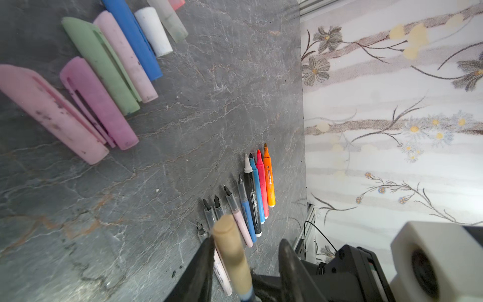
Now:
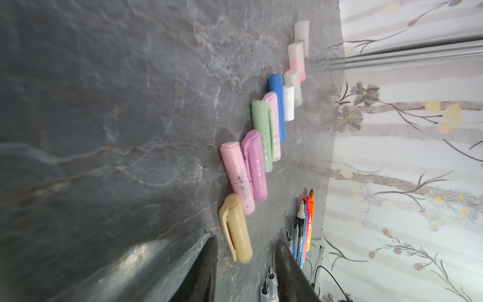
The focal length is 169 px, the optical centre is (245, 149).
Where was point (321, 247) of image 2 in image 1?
[311, 204]
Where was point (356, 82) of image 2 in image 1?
[317, 28]
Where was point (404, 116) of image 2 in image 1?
[370, 52]
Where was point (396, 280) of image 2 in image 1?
[384, 219]
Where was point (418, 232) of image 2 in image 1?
[398, 168]
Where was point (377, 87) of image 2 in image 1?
[339, 28]
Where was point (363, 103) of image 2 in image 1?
[327, 49]
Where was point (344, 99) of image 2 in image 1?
[308, 49]
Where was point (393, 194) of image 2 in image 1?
[370, 136]
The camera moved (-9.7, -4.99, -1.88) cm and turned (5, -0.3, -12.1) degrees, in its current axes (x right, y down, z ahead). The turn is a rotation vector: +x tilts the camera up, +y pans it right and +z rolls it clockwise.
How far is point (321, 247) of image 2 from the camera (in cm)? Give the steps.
In image 1: (311, 204)
Lens distortion: small, but non-square pixels can throw off triangulation
Estimated depth ≈ 72.6 cm
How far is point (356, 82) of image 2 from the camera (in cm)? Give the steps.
In image 1: (317, 28)
Lens distortion: small, but non-square pixels can throw off triangulation
Estimated depth ≈ 67.1 cm
